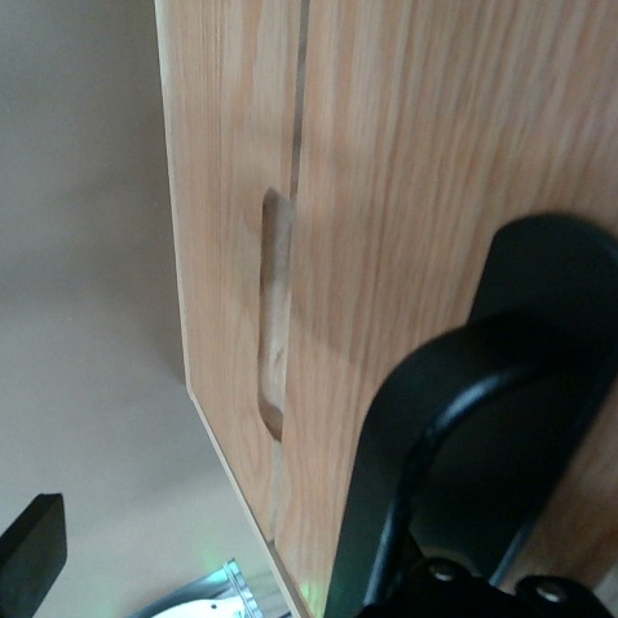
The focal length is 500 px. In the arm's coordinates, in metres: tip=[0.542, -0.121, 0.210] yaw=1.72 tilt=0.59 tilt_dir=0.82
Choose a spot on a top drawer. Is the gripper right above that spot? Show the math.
Top drawer: at (449, 166)
Spot straight below the gripper: (98, 223)
Offset right in the image: about 0.051 m
Offset up in the image: about 0.103 m
Image right, in the arm's axes = (cos(yaw), sin(yaw)) = (cos(1.72), sin(1.72)) = (-0.149, 0.989)
Image up, in the arm's axes = (-sin(yaw), cos(yaw)) = (-0.989, -0.149)
Move = offset right * image right + offset up * image up = 0.051 * (-0.149, 0.989) + 0.103 * (-0.989, -0.149) = (-0.109, 0.035) m
Goal = tip + move = (0.542, -0.121) + (-0.109, 0.035) = (0.433, -0.086) m
Distance to move = sqrt((-0.109)^2 + 0.035^2) = 0.114 m
Lined up (within 0.02 m)? 0.114 >= 0.02, so no
